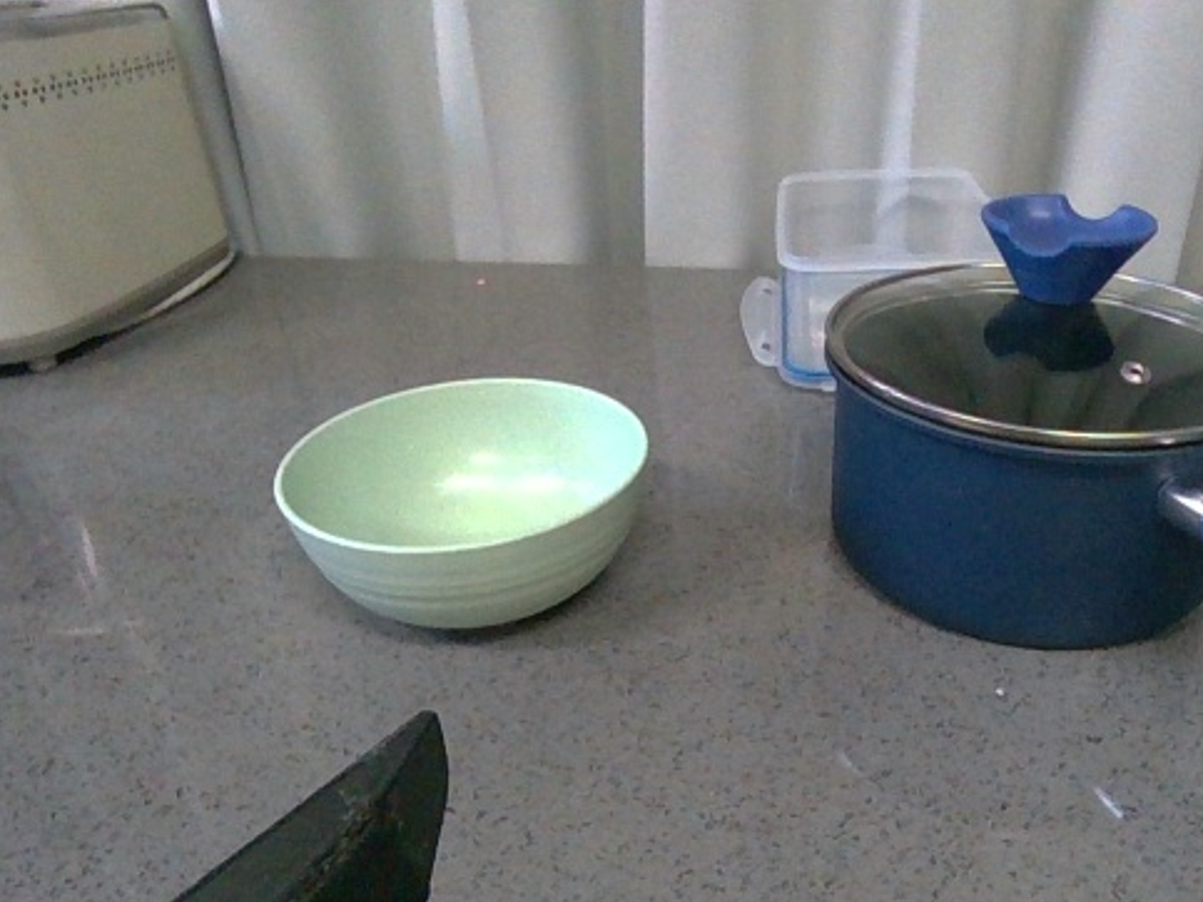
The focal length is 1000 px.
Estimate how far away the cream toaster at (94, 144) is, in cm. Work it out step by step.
True span ≈ 20.4 cm
Edges: (94, 3), (94, 337)
Apparent span = 337 - 3 = 334 px
Depth = focal length * true span / apparent span = 1000 * 20.4 / 334 = 61.1 cm
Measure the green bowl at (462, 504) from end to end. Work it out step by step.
True span ≈ 12.2 cm
Edges: (277, 503), (636, 503)
Apparent span = 636 - 277 = 359 px
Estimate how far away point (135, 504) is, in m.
0.448
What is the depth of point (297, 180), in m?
0.732
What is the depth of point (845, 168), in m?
0.705
